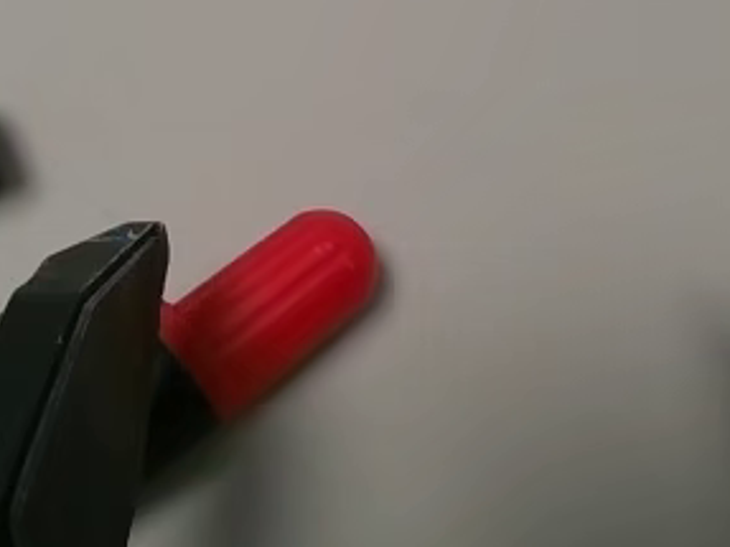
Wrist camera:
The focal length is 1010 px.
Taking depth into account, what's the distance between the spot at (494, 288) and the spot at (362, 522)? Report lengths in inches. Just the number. 1.6
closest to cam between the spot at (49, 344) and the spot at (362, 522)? spot at (49, 344)
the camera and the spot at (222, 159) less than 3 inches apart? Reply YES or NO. NO.
